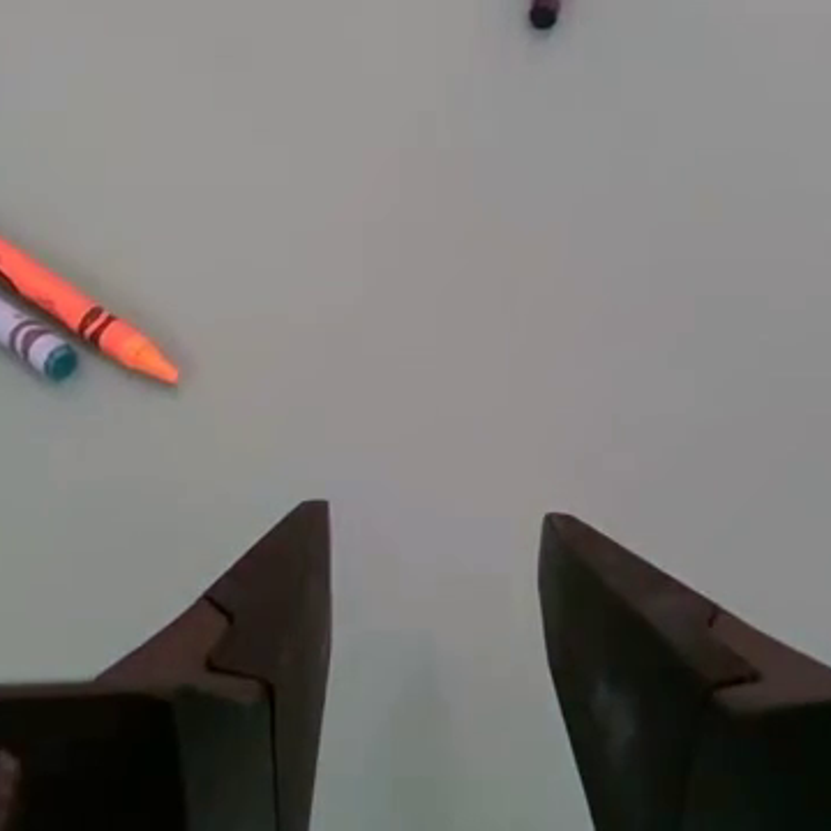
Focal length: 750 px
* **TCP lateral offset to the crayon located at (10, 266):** 9.7 cm left
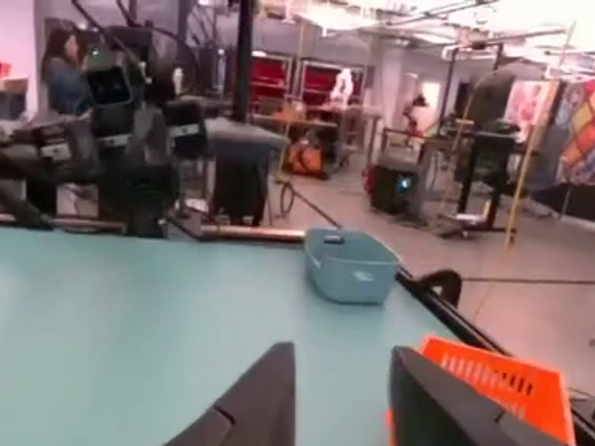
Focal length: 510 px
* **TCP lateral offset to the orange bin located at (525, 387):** 18.0 cm right
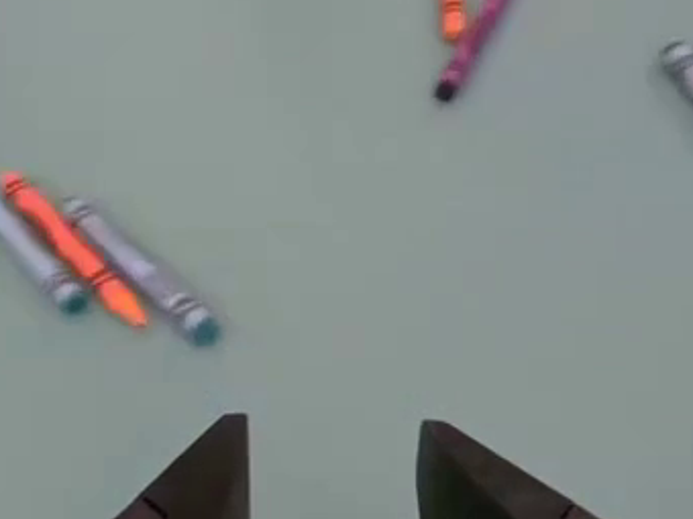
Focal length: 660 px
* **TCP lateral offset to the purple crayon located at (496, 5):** 8.0 cm right
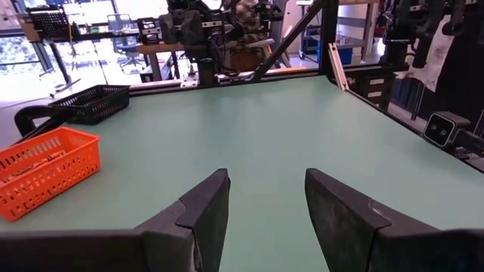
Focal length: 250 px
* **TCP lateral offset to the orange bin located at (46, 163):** 28.4 cm left
